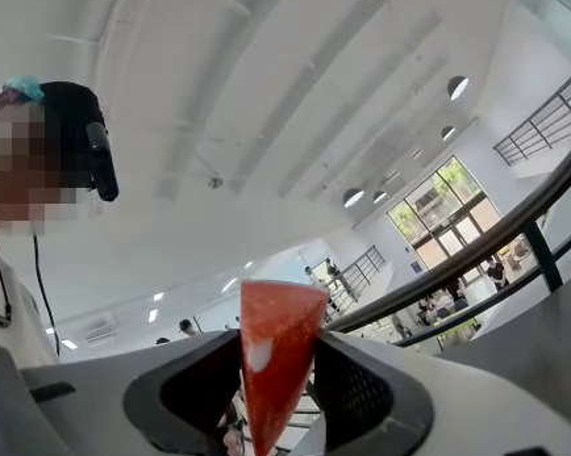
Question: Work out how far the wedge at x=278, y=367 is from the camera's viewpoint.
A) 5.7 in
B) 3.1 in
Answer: B

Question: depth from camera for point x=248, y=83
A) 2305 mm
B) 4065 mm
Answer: A

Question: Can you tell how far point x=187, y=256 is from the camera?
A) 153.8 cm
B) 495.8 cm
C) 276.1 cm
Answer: C

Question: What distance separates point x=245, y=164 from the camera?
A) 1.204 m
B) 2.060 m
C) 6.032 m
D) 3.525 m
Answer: D

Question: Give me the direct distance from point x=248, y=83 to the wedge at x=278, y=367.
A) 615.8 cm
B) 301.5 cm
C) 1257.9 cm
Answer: B

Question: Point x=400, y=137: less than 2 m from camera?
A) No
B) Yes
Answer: A

